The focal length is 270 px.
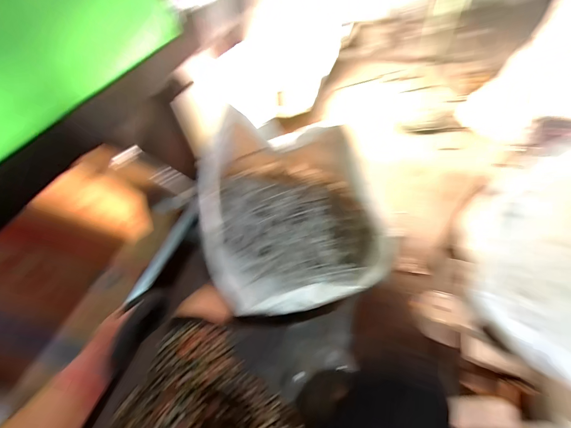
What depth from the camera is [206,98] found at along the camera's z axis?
3.964 feet

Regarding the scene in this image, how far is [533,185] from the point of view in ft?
1.60

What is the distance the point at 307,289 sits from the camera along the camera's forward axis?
31.01 inches

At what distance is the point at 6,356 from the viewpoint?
36.83 inches

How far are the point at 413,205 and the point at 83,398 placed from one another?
153.9cm

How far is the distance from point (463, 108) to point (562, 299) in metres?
1.60

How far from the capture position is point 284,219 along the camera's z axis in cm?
100.3

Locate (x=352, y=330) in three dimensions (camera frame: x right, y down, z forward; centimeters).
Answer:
(21.4, 36.9, 86.6)

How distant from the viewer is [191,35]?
0.95 metres

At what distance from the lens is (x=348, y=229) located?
980 mm

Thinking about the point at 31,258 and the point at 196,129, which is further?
the point at 196,129

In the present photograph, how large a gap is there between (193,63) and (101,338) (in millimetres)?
995

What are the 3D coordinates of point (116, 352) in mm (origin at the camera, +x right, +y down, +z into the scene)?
(-237, 194, 382)

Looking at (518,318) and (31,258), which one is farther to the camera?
(31,258)

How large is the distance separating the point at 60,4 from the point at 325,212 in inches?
33.95

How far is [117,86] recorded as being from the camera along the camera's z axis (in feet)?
2.06

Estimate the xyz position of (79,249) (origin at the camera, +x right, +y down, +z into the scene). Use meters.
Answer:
(-0.803, 0.136, 1.061)

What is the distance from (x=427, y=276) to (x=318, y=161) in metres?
0.66

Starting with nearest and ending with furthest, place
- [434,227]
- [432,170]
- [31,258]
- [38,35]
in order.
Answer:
[38,35] < [31,258] < [434,227] < [432,170]

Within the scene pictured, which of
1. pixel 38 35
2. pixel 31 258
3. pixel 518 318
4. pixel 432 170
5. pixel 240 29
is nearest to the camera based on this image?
pixel 518 318

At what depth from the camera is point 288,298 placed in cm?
76.4

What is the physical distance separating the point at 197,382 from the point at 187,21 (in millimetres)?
1034

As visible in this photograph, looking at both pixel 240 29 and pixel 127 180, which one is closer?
pixel 127 180
